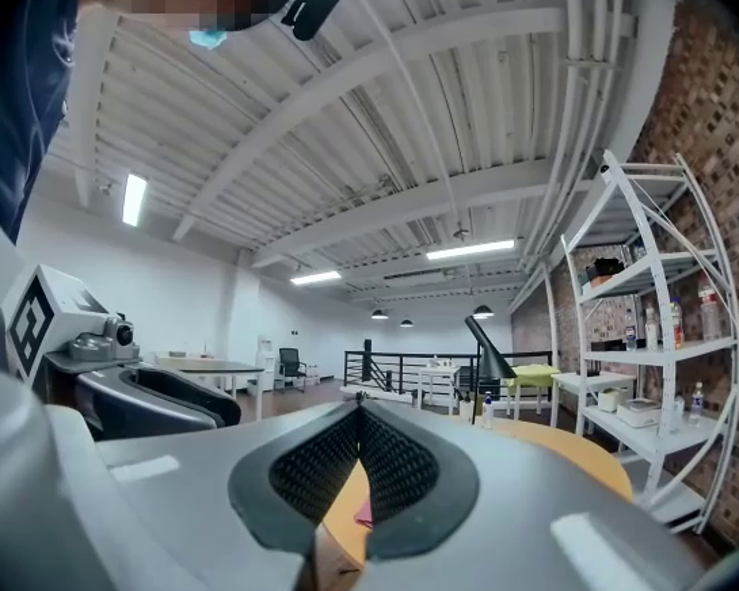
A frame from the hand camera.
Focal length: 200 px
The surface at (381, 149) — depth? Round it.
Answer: 1.7 meters.
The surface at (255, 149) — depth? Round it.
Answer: 1.3 meters.
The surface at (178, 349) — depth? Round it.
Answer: 2.5 meters.
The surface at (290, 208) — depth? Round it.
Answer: 2.6 meters.
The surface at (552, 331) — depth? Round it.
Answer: 2.6 meters.
